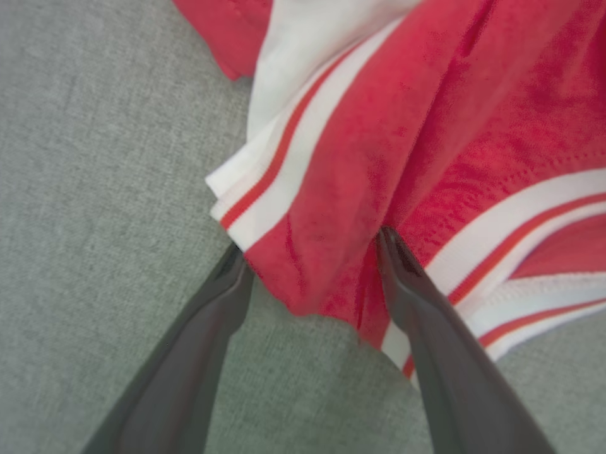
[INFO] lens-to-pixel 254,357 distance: 97 millimeters.
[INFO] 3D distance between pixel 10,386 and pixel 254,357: 85 millimeters.
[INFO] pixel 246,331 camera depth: 96 millimeters.
